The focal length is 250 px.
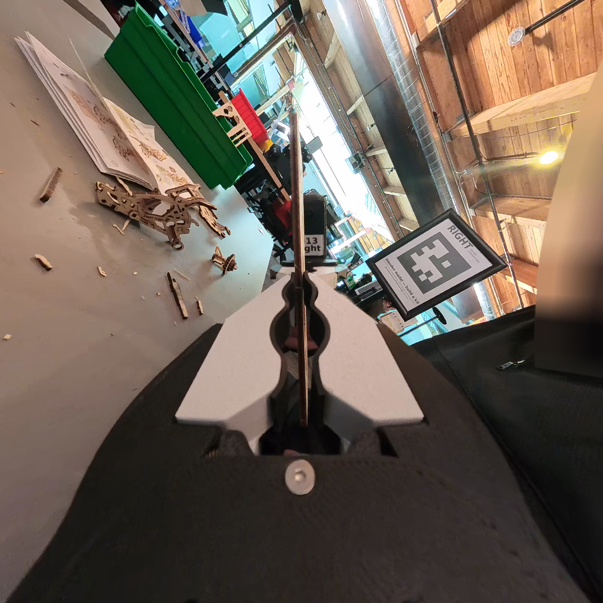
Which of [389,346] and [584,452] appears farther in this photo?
[584,452]

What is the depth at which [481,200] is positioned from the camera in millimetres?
4107

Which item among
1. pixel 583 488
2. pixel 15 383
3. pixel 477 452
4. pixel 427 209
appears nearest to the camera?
pixel 477 452

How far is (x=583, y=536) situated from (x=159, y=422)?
0.812 feet

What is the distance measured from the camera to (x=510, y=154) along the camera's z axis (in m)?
3.332

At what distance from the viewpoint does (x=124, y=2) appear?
7.517ft

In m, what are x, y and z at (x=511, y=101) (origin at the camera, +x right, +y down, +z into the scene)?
(2.411, -2.288, 2.901)

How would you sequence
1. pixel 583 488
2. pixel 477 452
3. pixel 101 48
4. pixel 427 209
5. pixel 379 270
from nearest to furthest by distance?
pixel 477 452 → pixel 583 488 → pixel 101 48 → pixel 379 270 → pixel 427 209

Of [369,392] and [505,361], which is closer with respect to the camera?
[369,392]

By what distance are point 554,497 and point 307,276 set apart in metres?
0.222

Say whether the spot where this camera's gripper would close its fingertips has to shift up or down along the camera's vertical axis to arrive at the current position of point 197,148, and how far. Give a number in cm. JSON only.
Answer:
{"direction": "up", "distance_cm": 30.2}

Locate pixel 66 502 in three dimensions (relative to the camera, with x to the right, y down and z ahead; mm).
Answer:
(-109, 93, 117)

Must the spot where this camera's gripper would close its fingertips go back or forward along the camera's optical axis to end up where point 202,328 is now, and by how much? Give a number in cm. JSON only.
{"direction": "forward", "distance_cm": 12.4}

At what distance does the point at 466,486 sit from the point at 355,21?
4988 millimetres

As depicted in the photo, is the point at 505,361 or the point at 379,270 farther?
the point at 379,270

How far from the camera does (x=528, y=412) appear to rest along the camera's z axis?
214 mm

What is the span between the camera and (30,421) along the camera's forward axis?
4.78 inches

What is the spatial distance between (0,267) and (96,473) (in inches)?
6.57

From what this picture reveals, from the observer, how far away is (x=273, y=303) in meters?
0.106

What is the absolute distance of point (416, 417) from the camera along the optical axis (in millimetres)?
64

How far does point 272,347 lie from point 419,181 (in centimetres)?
501.5

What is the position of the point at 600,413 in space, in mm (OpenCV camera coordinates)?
(225, 84, 191)

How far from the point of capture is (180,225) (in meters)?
0.298

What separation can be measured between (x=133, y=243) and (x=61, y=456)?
7.56 inches

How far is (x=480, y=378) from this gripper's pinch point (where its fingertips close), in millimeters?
242

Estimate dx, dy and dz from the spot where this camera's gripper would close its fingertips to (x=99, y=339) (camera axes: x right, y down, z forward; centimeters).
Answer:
(-13.7, 4.1, 2.0)

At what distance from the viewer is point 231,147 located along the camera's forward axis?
52.2 cm
